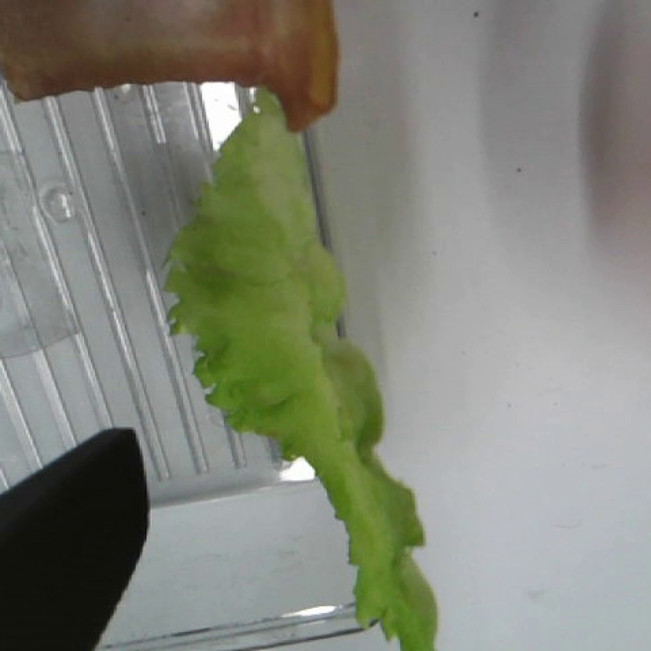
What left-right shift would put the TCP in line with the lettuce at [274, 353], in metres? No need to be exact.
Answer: 0.03 m to the left
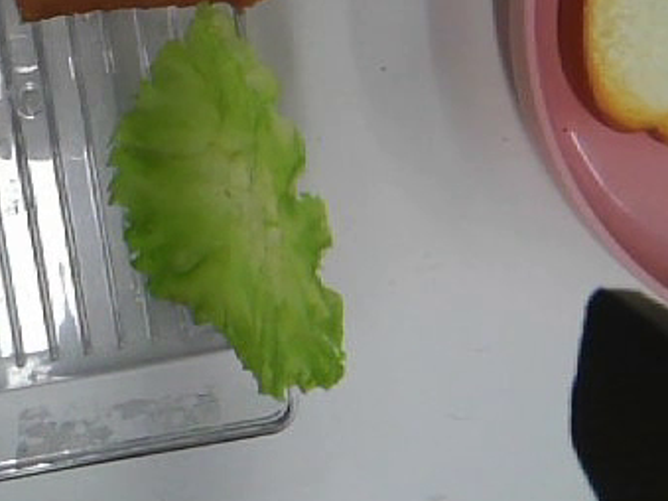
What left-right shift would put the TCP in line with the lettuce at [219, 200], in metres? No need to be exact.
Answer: 0.01 m to the right
